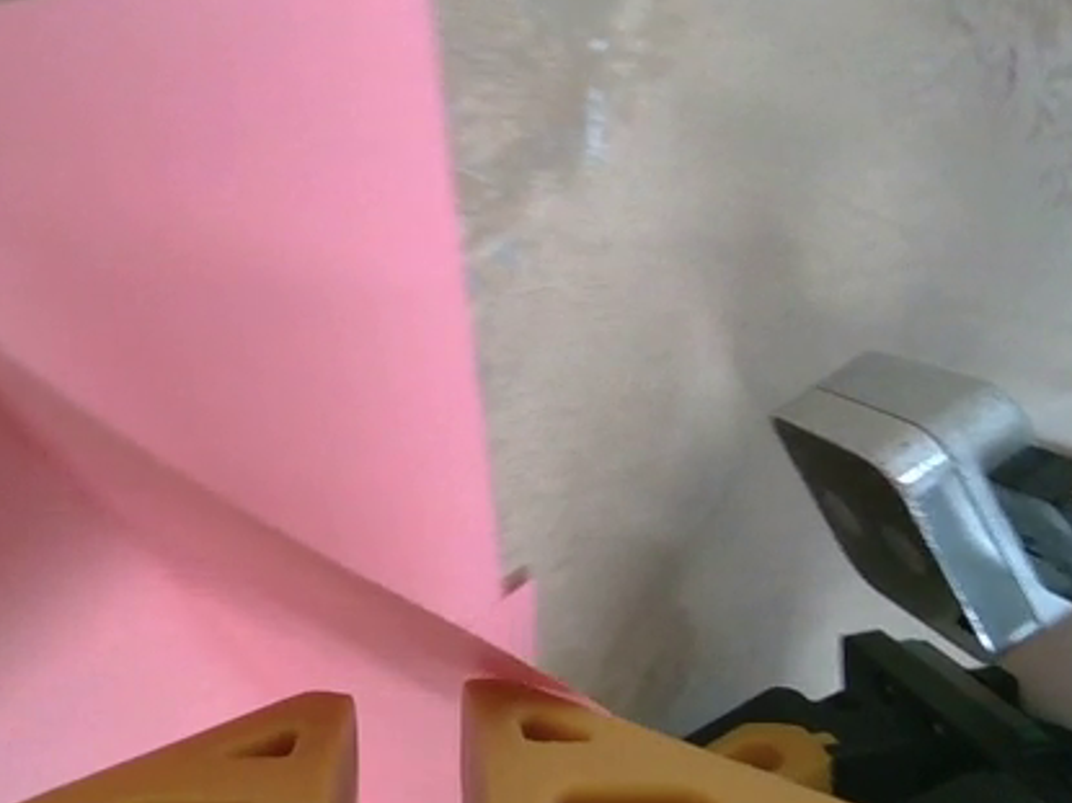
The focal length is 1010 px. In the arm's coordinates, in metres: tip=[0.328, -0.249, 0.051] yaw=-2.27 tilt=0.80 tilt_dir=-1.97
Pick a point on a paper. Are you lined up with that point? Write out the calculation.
Paper: pixel (45, 445)
Spot straight below the gripper: (191, 600)
Error right in the image ≈ -0.016 m
Error up in the image ≈ 0.023 m
Image right, in the arm's axes = (cos(yaw), sin(yaw)) = (cos(-2.27), sin(-2.27)) = (-0.644, -0.765)
Image up, in the arm's axes = (-sin(yaw), cos(yaw)) = (0.765, -0.644)
Move = error right × image right + error up × image up = -0.016 × (-0.644, -0.765) + 0.023 × (0.765, -0.644) = (0.028, -0.003) m
New position = tip + move = (0.328, -0.249) + (0.028, -0.003) = (0.356, -0.252) m
Distance to move = √(0.028² + (-0.003)²) = 0.028 m
Lined up (within 0.02 m)? 0.028 ≥ 0.02, so no
